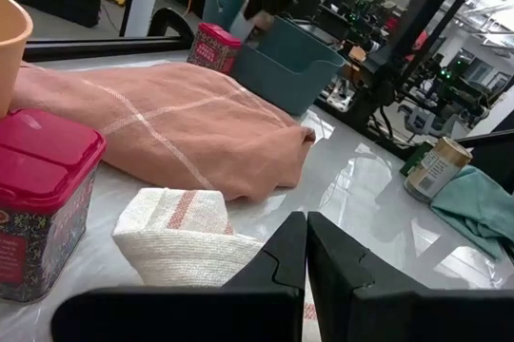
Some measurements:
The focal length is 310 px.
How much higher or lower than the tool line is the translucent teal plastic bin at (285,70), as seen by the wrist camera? You need 4.3 centimetres up.
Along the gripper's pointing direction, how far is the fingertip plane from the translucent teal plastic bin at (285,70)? Still 39.4 centimetres.
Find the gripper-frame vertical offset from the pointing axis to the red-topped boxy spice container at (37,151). It's 1.6 centimetres up.
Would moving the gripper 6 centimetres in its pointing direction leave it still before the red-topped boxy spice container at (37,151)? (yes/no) No.
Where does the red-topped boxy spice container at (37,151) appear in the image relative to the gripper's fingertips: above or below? In the image, the red-topped boxy spice container at (37,151) is above the gripper's fingertips.
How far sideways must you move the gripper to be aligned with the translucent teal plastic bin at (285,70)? From here, 0.4 centimetres to the left.
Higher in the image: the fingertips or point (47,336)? In the image, the fingertips appear higher than point (47,336).
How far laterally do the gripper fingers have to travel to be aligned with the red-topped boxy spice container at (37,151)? 12.5 centimetres to the left to line up with the red-topped boxy spice container at (37,151).
